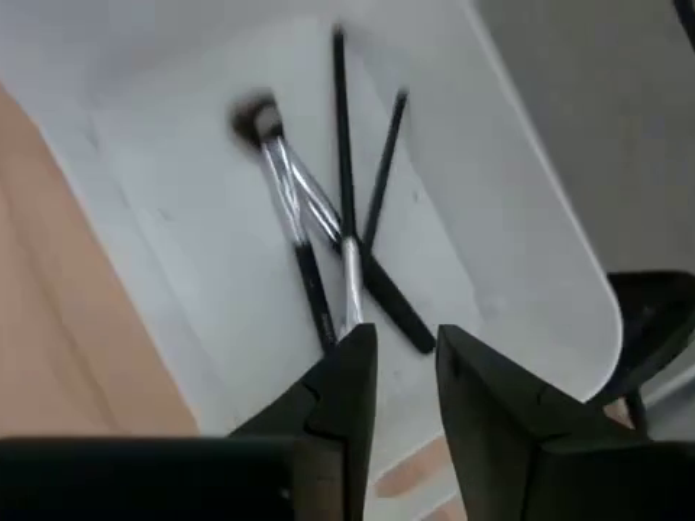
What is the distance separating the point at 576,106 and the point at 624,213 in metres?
0.324

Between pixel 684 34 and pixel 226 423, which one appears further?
pixel 684 34

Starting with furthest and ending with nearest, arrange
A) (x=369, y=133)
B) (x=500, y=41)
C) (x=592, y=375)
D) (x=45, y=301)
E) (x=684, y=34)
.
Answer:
(x=684, y=34), (x=500, y=41), (x=369, y=133), (x=45, y=301), (x=592, y=375)

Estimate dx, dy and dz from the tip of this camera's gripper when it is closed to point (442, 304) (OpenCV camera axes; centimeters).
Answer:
(3.1, 0.2, 11.5)

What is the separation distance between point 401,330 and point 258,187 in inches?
3.58

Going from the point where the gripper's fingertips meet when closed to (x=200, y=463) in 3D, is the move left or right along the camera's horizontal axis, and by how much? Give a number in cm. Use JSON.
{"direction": "left", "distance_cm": 2.5}

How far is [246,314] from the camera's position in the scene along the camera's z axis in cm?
20.6

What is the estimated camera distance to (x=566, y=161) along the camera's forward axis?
1.239 m

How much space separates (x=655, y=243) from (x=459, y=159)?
4.470ft

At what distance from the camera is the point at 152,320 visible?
20.0 centimetres

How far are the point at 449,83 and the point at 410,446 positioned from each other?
0.157m

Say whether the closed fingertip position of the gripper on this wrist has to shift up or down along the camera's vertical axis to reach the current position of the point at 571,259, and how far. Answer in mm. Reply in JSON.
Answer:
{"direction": "up", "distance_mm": 19}

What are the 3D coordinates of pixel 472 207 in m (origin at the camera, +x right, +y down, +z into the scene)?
(0.053, -0.022, 0.198)

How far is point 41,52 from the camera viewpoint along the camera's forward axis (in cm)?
17.2

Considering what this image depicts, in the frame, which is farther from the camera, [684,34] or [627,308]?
[684,34]

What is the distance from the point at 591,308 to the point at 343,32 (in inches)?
6.35

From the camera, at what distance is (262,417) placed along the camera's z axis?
64 mm

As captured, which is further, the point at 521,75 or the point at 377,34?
the point at 521,75

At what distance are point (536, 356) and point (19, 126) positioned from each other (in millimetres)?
225

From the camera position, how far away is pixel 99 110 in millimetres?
199

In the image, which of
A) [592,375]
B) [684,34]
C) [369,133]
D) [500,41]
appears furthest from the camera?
[684,34]

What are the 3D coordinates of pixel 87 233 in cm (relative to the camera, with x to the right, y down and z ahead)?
(-10.8, -1.1, 19.8)

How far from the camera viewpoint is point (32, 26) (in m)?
0.158

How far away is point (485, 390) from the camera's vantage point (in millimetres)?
73

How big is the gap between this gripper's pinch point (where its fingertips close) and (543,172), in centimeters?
8.3

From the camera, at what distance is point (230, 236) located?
20.6cm

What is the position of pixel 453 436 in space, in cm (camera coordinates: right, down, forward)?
(2.1, 3.4, 9.0)
